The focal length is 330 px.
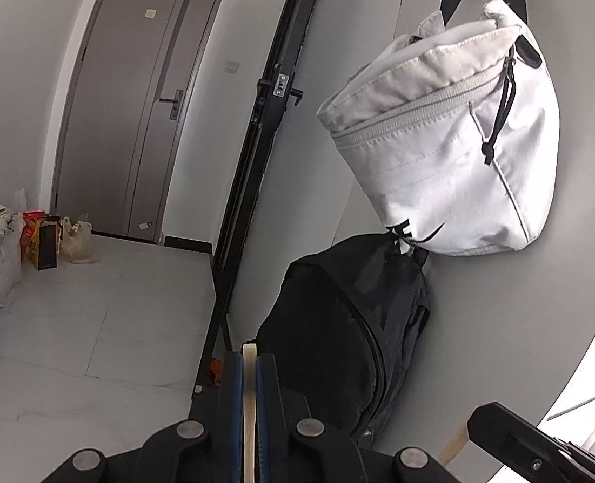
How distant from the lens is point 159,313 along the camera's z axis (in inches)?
54.61

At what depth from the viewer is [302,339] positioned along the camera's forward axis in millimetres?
388

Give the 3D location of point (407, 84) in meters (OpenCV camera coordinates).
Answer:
(0.080, -0.111, 0.208)

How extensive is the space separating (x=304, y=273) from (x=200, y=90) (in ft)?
6.462

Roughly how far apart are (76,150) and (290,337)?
2.180 metres

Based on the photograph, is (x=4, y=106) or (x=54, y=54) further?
(x=54, y=54)

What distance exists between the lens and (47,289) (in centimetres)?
121.0

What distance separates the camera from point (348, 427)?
0.318 meters

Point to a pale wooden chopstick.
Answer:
(250, 454)

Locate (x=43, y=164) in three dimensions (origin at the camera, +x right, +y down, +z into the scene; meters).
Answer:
(-1.654, -0.581, 1.713)

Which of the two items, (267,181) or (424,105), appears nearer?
(424,105)

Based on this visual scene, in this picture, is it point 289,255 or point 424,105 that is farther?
point 289,255

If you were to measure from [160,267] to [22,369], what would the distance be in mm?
1145

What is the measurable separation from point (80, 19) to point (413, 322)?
2.464 meters

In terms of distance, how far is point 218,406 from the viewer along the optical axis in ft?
0.259

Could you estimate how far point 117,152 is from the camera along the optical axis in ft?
6.382

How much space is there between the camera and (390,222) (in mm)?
303

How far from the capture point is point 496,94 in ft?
0.612
